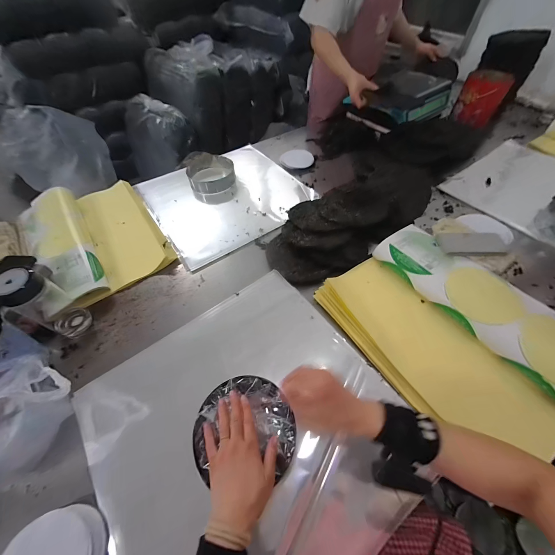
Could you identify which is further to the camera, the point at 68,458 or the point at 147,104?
the point at 147,104

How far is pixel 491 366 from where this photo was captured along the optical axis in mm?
530

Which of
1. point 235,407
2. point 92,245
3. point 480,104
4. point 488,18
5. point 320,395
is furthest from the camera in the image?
point 488,18

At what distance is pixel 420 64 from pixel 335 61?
681mm

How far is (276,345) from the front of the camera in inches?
23.12

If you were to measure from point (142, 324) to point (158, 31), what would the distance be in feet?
8.33

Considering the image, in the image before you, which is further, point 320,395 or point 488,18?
point 488,18

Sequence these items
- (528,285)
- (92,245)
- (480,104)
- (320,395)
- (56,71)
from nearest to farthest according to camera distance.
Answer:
(320,395), (528,285), (92,245), (480,104), (56,71)

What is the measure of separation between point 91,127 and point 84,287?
1.84m

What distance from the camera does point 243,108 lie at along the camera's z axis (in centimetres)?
184.3

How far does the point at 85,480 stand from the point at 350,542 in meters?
0.48

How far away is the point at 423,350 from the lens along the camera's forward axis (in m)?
0.60

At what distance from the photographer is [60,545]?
366mm

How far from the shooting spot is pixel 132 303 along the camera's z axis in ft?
2.12

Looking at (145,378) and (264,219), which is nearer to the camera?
(145,378)

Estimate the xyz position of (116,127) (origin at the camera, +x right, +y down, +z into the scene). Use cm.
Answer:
(-140.9, -131.2, 212.8)

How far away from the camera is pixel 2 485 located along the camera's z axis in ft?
1.40

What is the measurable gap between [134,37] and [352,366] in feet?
9.04

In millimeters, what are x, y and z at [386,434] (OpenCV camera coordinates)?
(161, 232, 358)

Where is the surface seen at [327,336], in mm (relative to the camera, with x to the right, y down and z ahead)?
(116, 137, 563)

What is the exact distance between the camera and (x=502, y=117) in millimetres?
1290

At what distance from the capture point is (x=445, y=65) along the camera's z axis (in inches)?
46.41

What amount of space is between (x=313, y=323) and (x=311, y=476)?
28.6 centimetres
